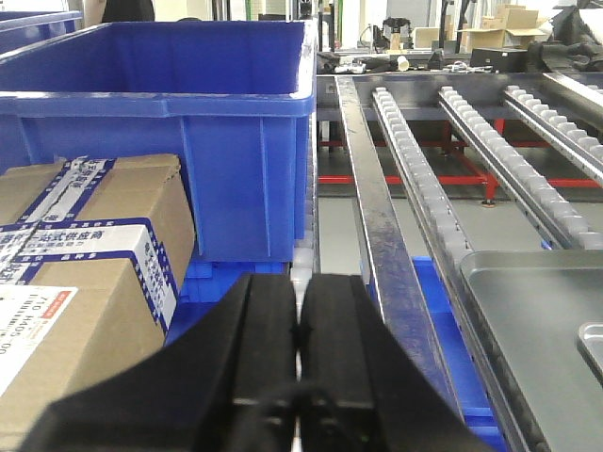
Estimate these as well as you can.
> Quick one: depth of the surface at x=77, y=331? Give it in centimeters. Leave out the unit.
25.9
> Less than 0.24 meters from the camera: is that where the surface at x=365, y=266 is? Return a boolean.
False
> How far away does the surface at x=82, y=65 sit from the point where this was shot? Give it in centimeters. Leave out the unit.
66.7
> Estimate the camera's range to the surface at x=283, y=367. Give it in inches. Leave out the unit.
3.3
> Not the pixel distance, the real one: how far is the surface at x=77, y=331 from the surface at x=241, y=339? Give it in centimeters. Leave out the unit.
20.4
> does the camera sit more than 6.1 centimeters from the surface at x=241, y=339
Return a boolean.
True
